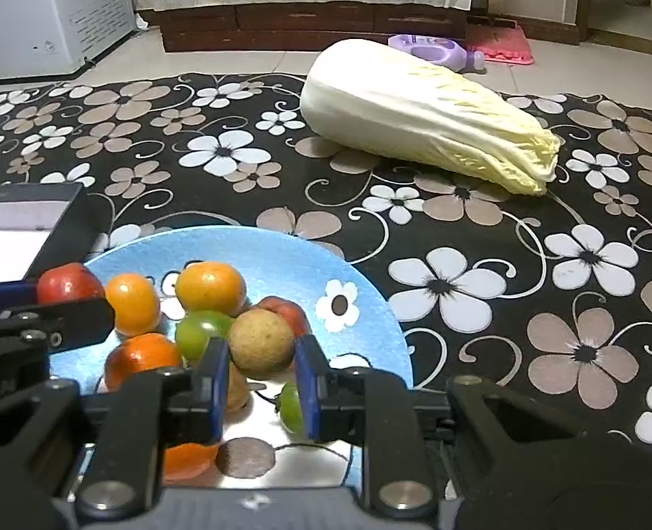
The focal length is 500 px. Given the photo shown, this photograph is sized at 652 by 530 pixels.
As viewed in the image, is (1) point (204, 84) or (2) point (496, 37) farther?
(2) point (496, 37)

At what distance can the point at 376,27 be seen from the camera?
64.00 inches

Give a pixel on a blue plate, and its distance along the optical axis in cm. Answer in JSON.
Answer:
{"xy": [222, 249], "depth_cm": 29.2}

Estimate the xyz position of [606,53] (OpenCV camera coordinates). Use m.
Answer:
(1.247, -0.870, 1.817)

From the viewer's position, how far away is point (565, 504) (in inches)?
2.15

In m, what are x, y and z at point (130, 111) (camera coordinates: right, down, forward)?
(-0.203, -0.161, 0.489)

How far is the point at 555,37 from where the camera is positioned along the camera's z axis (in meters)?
1.841

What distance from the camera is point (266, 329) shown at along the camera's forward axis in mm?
147

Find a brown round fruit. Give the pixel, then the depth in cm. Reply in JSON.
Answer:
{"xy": [261, 342], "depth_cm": 14.5}

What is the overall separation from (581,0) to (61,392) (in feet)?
7.480

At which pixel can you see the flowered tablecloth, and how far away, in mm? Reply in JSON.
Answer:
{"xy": [592, 283], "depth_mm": 297}

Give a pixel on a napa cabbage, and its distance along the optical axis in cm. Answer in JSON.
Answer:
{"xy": [427, 116], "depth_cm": 34.9}

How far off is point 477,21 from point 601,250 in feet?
6.024

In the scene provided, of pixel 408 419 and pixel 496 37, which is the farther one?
pixel 496 37

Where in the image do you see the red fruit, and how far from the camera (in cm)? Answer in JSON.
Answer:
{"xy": [68, 283], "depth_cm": 19.2}

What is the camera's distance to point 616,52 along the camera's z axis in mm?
1835

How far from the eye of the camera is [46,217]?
0.339 meters

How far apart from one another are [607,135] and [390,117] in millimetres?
239

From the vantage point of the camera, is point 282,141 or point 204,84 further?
point 204,84

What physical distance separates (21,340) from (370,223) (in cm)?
25.8

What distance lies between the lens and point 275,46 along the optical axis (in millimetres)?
1756

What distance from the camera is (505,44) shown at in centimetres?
170.2
